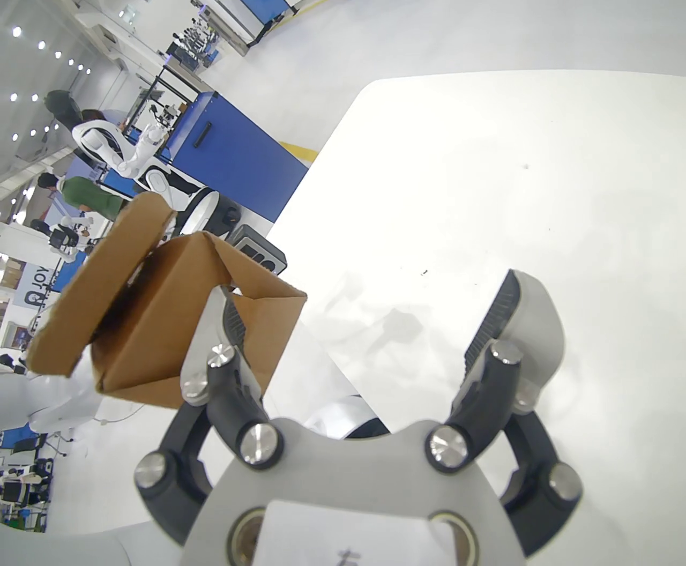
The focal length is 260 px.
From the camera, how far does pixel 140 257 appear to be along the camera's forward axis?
0.099 meters

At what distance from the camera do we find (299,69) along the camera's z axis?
3.019 meters

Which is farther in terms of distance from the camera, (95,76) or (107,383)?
(95,76)

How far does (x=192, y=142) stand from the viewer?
1144 millimetres

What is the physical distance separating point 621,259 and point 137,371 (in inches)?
16.44

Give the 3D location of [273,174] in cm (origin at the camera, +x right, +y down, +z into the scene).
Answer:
(-42.6, -53.2, 144.1)

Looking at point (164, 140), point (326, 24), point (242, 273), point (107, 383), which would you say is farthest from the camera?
point (326, 24)

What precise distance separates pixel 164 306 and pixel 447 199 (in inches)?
16.28

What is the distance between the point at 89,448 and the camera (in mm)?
2990

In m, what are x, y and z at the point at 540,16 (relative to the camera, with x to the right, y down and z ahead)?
(1.006, -1.338, 1.261)

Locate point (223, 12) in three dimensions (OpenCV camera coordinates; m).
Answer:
(-2.177, -4.409, 4.116)

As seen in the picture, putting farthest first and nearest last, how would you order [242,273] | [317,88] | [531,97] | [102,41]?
[102,41] > [317,88] > [531,97] > [242,273]

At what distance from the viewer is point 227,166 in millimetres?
1270

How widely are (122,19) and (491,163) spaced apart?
21.870 feet

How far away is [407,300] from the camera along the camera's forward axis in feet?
1.297

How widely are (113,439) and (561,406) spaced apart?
4.168 meters

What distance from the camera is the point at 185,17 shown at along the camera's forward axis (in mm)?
4130

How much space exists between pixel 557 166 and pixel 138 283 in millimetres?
460

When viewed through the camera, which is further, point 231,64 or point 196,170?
point 231,64

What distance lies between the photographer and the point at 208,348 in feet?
0.279

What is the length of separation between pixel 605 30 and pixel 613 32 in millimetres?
45

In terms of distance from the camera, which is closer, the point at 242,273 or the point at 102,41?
the point at 242,273

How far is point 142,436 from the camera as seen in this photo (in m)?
2.296
